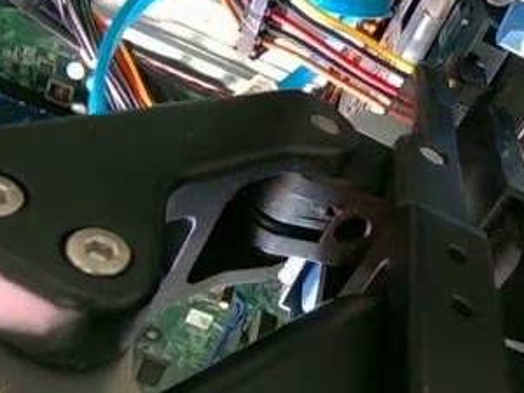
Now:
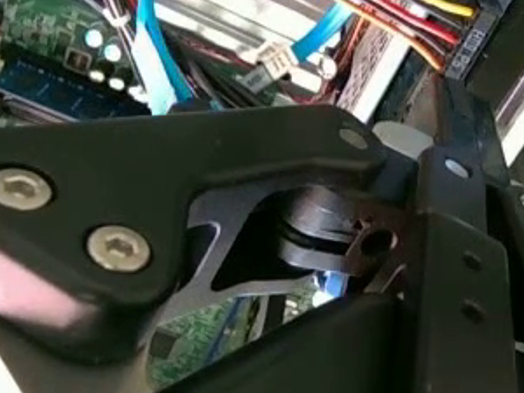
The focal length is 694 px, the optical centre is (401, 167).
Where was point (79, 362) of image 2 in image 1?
on the gripper
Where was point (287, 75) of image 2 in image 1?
hidden
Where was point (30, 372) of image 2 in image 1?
on the gripper
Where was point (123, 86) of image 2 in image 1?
hidden
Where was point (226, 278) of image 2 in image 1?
on the gripper
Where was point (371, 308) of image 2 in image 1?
on the gripper
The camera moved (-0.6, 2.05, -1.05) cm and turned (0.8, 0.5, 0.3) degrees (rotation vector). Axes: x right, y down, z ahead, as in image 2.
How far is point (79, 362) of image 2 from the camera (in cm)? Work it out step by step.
Same point in image 1: it moves with the camera, so can't triangulate
Depth by eye ≈ 7.0 cm
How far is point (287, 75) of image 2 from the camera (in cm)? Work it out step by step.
Same point in image 1: hidden, so can't triangulate
Depth by eye ≈ 28.6 cm
